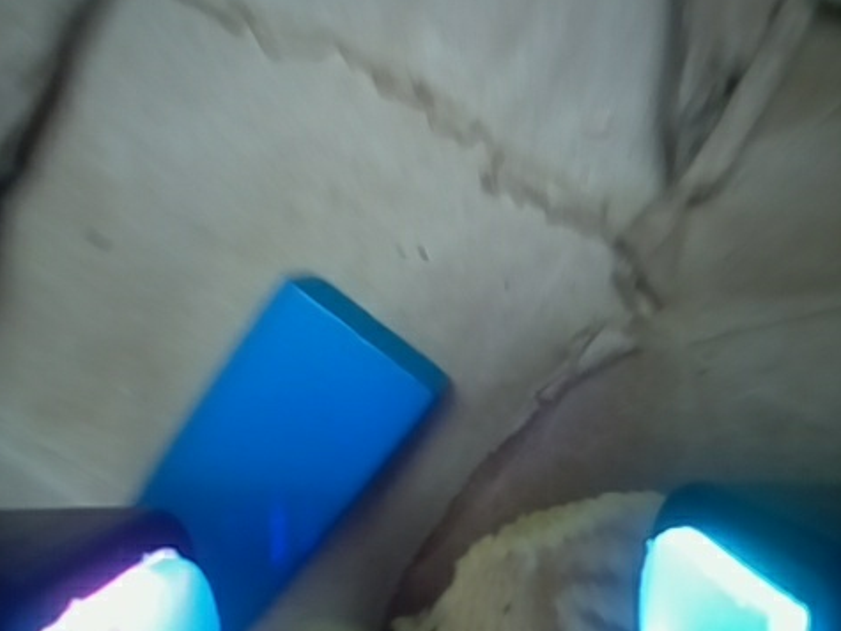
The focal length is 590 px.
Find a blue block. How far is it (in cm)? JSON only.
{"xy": [319, 394], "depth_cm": 9.0}
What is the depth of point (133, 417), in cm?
11.1
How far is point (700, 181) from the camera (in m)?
0.078
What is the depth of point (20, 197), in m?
0.109
